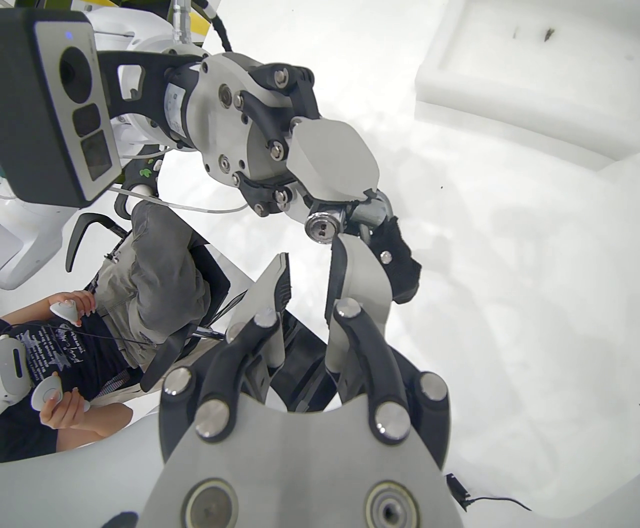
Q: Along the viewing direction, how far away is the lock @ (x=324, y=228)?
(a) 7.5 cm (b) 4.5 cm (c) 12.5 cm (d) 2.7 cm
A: (c) 12.5 cm
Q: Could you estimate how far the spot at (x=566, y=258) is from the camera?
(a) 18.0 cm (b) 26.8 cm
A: (b) 26.8 cm
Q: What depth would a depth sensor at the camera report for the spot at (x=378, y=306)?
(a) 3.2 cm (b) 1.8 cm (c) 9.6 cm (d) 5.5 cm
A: (c) 9.6 cm
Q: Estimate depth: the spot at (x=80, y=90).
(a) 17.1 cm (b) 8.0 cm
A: (b) 8.0 cm
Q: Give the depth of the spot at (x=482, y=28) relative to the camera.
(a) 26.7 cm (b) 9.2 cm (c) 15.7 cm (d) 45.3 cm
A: (a) 26.7 cm
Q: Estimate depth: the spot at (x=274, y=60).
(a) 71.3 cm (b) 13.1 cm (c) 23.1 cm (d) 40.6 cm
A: (d) 40.6 cm
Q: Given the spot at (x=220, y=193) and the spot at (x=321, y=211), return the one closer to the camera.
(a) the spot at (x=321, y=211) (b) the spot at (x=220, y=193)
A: (a) the spot at (x=321, y=211)
